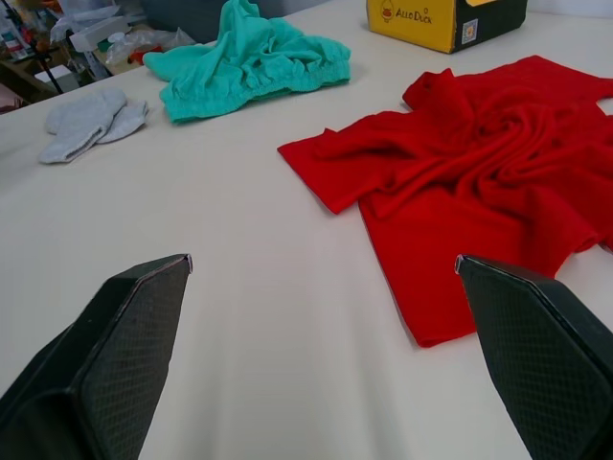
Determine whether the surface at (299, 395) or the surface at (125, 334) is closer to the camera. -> The surface at (299, 395) and the surface at (125, 334) differ in depth, and the closer of them is the surface at (125, 334).
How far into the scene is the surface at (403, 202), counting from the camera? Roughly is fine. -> Relative to the camera, the surface at (403, 202) sits at a depth of 11 inches.
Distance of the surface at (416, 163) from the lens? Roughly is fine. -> The z-distance from the camera to the surface at (416, 163) is 11 inches.
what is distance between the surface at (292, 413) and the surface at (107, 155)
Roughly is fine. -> Straight-line distance, the surface at (292, 413) to the surface at (107, 155): 15 inches.
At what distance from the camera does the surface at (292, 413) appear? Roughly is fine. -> In this image, the depth of the surface at (292, 413) is roughly 7 inches.
